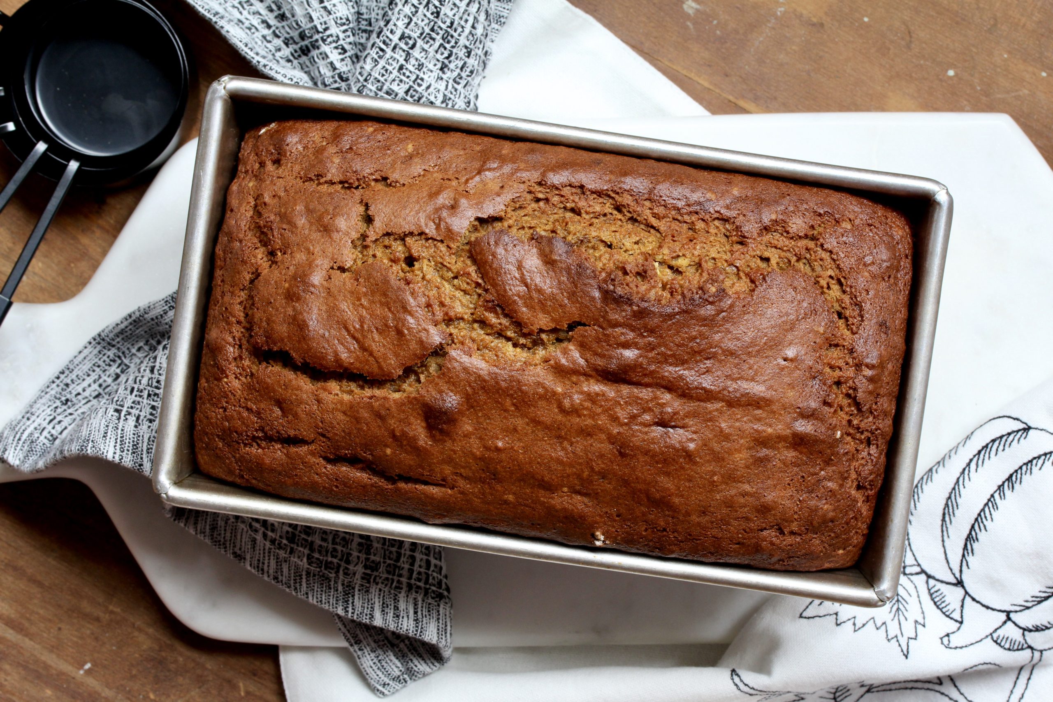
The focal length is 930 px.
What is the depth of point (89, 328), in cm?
38.0
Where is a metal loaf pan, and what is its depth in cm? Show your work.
Pixel: (318, 102)
Edge pixels: (179, 279), (918, 405)
Apparent size = √((918 - 179)² + (405 - 279)²) = 750 px
Real size ≈ 24.3 cm
Distance = focal length × real size / apparent size = 930 × 24.3 / 750 = 30.1 cm
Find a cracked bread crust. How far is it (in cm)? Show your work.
Pixel: (553, 341)
Edge pixels: (216, 294), (895, 388)
Apparent size = √((895 - 216)² + (388 - 294)²) = 685 px
Real size ≈ 21.8 cm
Distance = focal length × real size / apparent size = 930 × 21.8 / 685 = 29.6 cm
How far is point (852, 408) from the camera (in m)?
0.299
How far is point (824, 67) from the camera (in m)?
0.398
